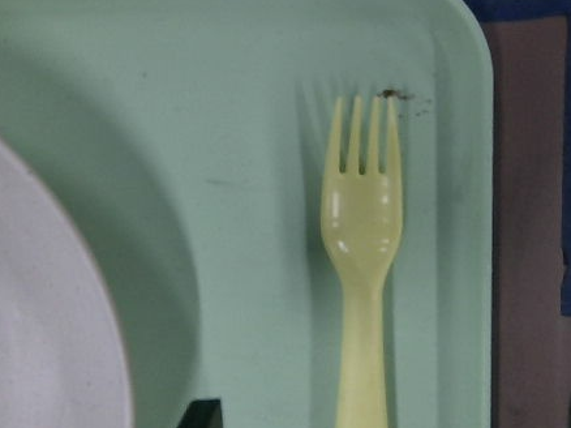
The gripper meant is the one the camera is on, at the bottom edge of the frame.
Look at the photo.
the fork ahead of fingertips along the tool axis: 3.2 centimetres.
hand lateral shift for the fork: Left: 0.8 centimetres.
